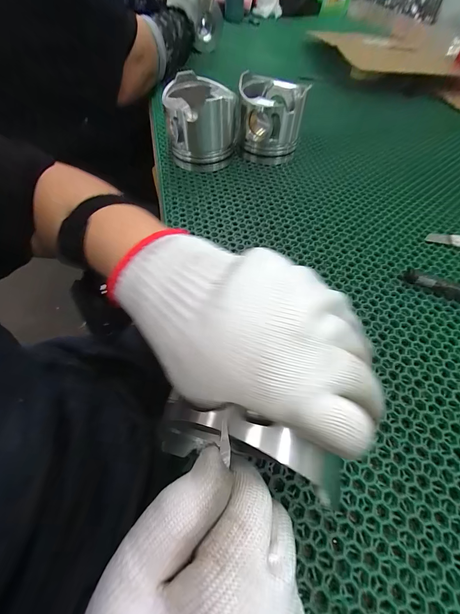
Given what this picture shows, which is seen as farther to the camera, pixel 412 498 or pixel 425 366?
pixel 425 366

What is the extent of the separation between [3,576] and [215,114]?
0.528 m

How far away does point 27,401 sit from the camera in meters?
0.191

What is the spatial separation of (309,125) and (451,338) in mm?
756

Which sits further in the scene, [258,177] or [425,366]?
[258,177]

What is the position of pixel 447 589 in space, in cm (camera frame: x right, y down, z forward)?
(14.7, 19.1, 16.7)

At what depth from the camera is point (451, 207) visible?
1.694ft

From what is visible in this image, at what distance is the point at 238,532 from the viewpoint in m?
0.093

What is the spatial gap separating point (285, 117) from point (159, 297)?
1.316ft

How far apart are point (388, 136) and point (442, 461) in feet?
2.487

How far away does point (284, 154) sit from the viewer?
42.7 centimetres

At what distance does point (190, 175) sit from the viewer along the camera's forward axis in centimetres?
41.7

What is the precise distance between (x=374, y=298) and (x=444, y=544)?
0.214 metres

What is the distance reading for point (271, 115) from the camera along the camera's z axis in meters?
0.382

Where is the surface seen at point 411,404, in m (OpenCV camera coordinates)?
(0.169, 0.090, 0.230)

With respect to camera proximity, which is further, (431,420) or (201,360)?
(431,420)

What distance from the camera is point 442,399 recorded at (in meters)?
0.233

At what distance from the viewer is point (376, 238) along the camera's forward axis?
34.9 cm

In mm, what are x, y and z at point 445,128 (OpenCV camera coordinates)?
(504, -418, 582)

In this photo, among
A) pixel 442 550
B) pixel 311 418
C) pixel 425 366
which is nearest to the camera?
pixel 311 418

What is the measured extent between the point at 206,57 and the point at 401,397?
987 millimetres

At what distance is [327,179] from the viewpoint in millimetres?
425

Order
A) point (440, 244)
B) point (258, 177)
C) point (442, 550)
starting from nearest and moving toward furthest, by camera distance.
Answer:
point (442, 550) < point (440, 244) < point (258, 177)
